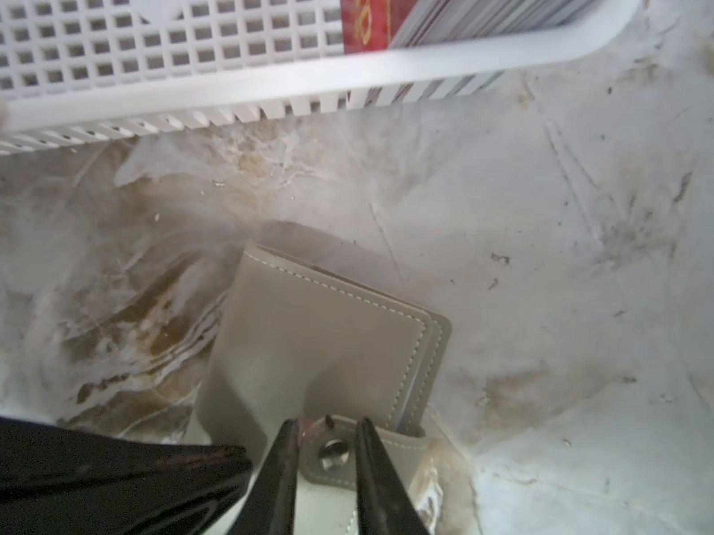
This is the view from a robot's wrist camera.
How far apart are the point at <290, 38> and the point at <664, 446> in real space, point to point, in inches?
~8.2 inches
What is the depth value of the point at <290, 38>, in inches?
~4.3 inches
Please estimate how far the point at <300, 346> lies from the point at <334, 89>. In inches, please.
~2.9 inches
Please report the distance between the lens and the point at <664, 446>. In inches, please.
~5.2 inches
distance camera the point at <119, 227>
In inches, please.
~4.3 inches
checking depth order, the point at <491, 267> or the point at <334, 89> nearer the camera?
The point at <334, 89>
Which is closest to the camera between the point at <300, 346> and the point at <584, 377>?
The point at <300, 346>
